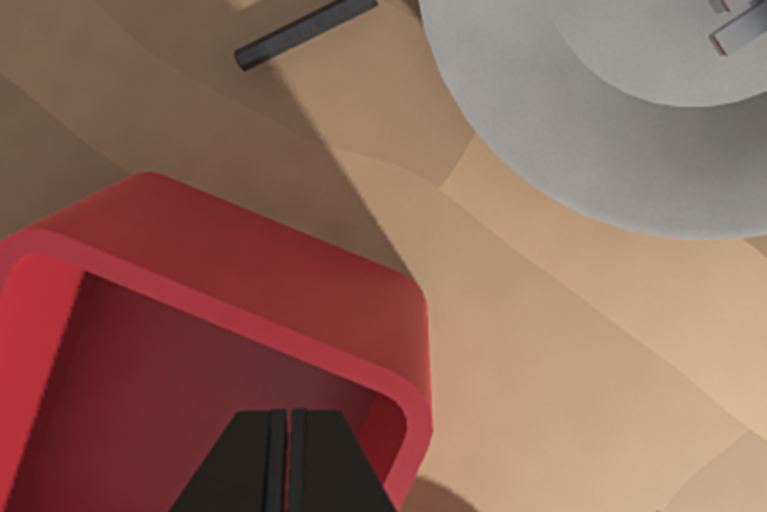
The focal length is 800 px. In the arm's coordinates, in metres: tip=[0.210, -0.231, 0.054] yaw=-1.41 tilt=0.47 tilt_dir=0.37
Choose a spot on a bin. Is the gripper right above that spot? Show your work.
Bin: at (145, 382)
Where the gripper would land: (348, 243)
Offset right in the image: about -0.063 m
Offset up in the image: about -0.044 m
Image right, in the arm's axes = (cos(yaw), sin(yaw)) = (cos(-1.41), sin(-1.41)) = (0.160, -0.987)
Image up, in the arm's axes = (-sin(yaw), cos(yaw)) = (0.987, 0.160)
Move = offset right * image right + offset up * image up = -0.063 * (0.160, -0.987) + (-0.044) * (0.987, 0.160) = (-0.054, 0.055) m
Goal = tip + move = (0.210, -0.231) + (-0.054, 0.055) = (0.156, -0.176) m
Length of the move = sqrt((-0.054)^2 + 0.055^2) = 0.077 m
Lined up (within 0.02 m)? 0.077 >= 0.02, so no
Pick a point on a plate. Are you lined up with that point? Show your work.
Plate: at (609, 25)
Where the gripper would land: (348, 243)
Offset right in the image: about 0.070 m
Offset up in the image: about 0.062 m
Image right, in the arm's axes = (cos(yaw), sin(yaw)) = (cos(-1.41), sin(-1.41)) = (0.160, -0.987)
Image up, in the arm's axes = (-sin(yaw), cos(yaw)) = (0.987, 0.160)
Move = offset right * image right + offset up * image up = 0.070 * (0.160, -0.987) + 0.062 * (0.987, 0.160) = (0.072, -0.059) m
Goal = tip + move = (0.210, -0.231) + (0.072, -0.059) = (0.282, -0.290) m
Length of the move = sqrt(0.072^2 + (-0.059)^2) = 0.093 m
Lined up (within 0.02 m)? 0.093 >= 0.02, so no
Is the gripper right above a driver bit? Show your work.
Driver bit: at (305, 27)
Where the gripper would land: (348, 243)
Offset right in the image: about -0.011 m
Offset up in the image: about 0.062 m
Image right, in the arm's axes = (cos(yaw), sin(yaw)) = (cos(-1.41), sin(-1.41)) = (0.160, -0.987)
Image up, in the arm's axes = (-sin(yaw), cos(yaw)) = (0.987, 0.160)
Move = offset right * image right + offset up * image up = -0.011 * (0.160, -0.987) + 0.062 * (0.987, 0.160) = (0.059, 0.021) m
Goal = tip + move = (0.210, -0.231) + (0.059, 0.021) = (0.269, -0.210) m
Length of the move = sqrt(0.059^2 + 0.021^2) = 0.063 m
Lined up (within 0.02 m)? 0.063 >= 0.02, so no
